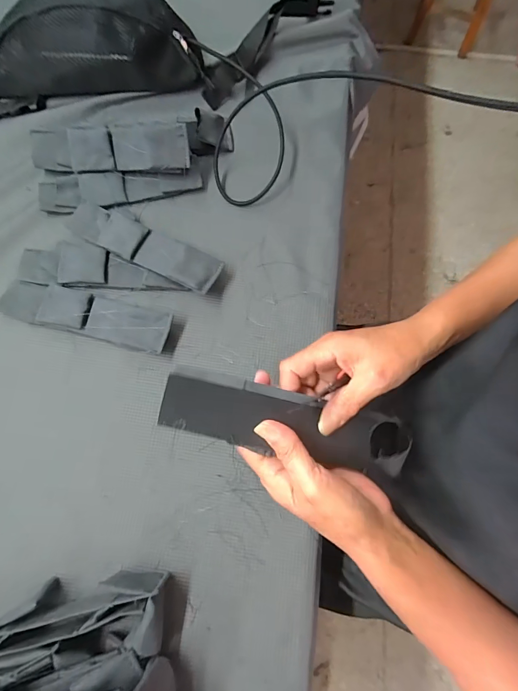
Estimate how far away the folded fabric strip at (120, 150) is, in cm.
44.3
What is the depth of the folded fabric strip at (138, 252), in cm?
42.0
